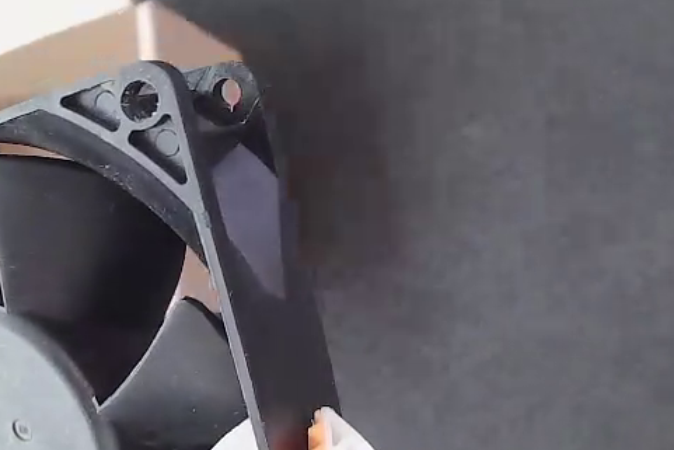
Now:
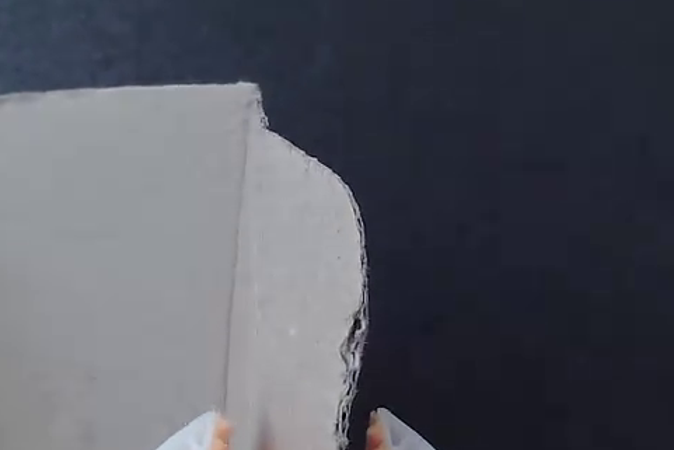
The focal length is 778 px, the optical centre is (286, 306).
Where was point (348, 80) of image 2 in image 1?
out of view
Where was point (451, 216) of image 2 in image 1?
out of view
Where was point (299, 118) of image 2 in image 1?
out of view
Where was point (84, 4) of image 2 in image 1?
out of view
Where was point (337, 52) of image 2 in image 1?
out of view
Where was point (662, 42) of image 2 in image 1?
out of view
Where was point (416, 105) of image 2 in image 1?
out of view
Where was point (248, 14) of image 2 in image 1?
out of view
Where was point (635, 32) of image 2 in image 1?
out of view
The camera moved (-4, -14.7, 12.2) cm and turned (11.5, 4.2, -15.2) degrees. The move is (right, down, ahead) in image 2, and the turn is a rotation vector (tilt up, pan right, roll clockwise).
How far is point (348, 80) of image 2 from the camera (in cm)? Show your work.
Match in image 1: out of view, so can't triangulate
Estimated depth ≈ 30.9 cm
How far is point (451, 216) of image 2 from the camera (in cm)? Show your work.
Match in image 1: out of view, so can't triangulate
Estimated depth ≈ 28.2 cm
